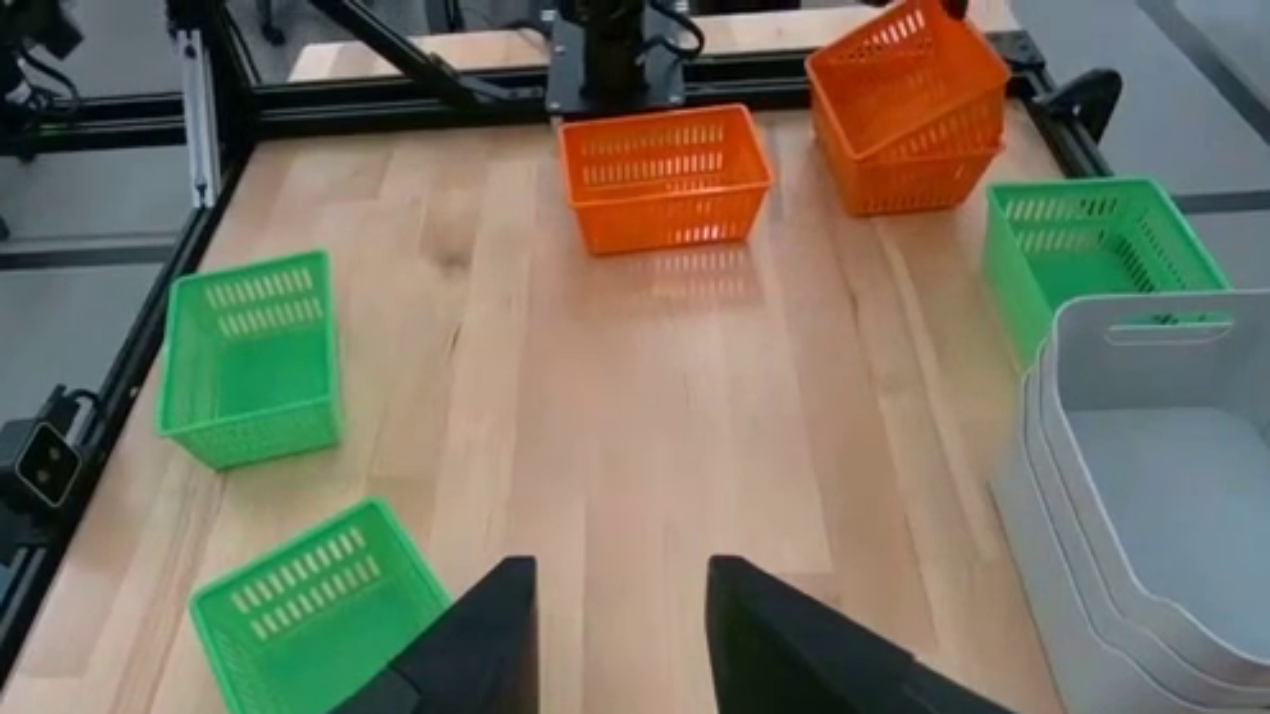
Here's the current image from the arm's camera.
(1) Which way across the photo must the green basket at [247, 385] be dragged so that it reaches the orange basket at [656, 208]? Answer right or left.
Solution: right
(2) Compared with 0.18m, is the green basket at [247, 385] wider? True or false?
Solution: false
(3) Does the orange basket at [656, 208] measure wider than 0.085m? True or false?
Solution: true
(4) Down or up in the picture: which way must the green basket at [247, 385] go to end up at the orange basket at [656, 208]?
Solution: up
